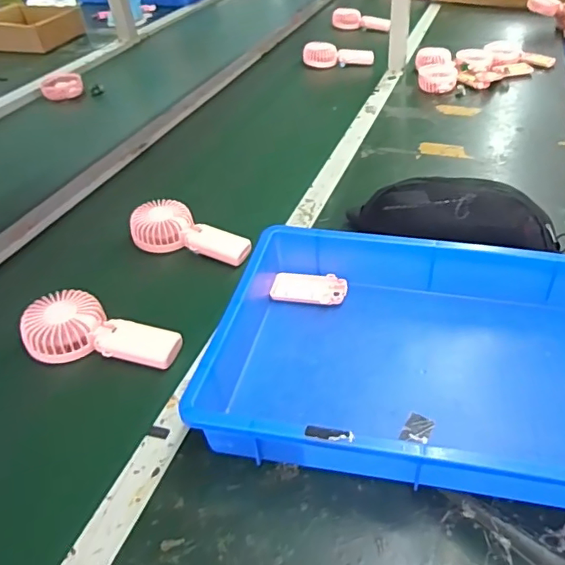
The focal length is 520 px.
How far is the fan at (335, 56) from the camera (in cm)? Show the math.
Endpoints: (302, 55), (374, 55)
Real span ≈ 18.8 cm
Span in pixels = 374 − 302 = 72 px
Depth = focal length × real span / span in pixels = 520 × 18.8 / 72 = 135.8 cm
